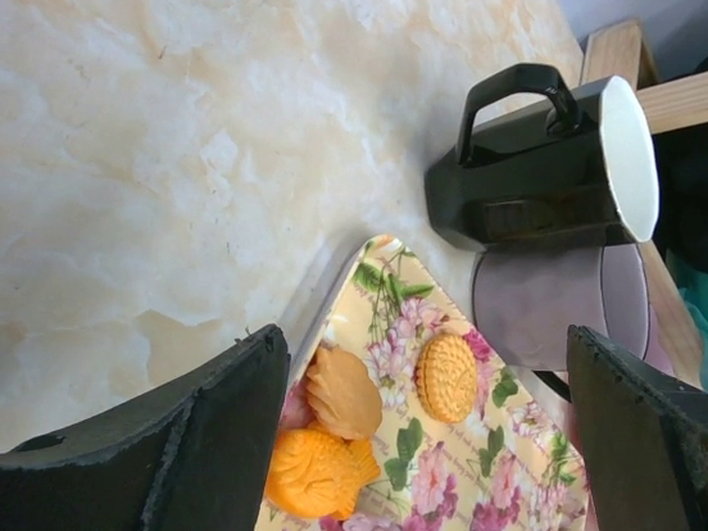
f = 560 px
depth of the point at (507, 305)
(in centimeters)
Around 32.4cm
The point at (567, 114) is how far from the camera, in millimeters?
Around 239mm
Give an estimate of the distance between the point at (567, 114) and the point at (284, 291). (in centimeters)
Around 14.8cm
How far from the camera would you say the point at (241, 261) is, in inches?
Around 9.0in
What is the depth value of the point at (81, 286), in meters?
Around 0.185m
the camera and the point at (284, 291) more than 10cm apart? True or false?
True
